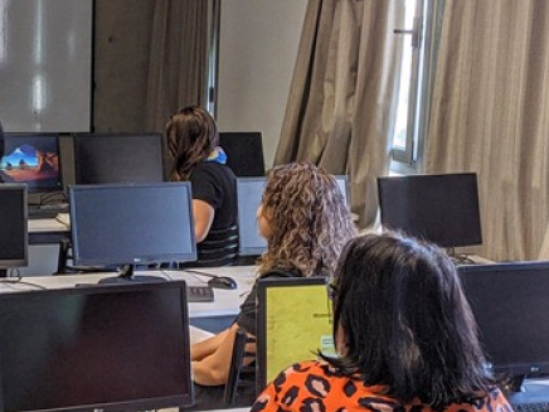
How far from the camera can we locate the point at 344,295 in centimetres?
192

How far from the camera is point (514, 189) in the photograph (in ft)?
15.6

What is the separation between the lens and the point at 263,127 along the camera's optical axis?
6.88 m

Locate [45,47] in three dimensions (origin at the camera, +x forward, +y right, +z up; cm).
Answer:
(813, -169, 118)

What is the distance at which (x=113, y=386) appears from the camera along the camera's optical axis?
259 centimetres

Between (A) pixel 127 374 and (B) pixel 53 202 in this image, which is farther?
(B) pixel 53 202

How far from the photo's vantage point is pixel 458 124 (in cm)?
512

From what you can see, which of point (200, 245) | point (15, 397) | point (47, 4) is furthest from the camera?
point (47, 4)

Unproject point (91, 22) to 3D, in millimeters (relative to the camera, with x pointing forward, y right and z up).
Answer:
(8275, -1378, 1381)

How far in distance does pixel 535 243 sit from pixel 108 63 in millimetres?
4631

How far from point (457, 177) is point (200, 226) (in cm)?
108

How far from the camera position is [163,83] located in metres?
8.37

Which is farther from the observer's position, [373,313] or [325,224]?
[325,224]

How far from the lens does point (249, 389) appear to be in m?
3.44

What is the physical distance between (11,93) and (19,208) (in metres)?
4.32

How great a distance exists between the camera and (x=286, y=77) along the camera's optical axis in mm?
6592

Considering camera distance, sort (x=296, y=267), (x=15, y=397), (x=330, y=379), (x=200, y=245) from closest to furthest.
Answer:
(x=330, y=379) < (x=15, y=397) < (x=296, y=267) < (x=200, y=245)

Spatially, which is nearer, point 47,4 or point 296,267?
point 296,267

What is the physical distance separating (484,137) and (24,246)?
2117mm

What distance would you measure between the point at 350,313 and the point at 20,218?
2.29m

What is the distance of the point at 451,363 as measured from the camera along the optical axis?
1.82 m

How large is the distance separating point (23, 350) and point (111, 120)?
20.3 ft

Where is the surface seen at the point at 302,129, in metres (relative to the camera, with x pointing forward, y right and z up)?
(6.25, 0.15, 0.43)
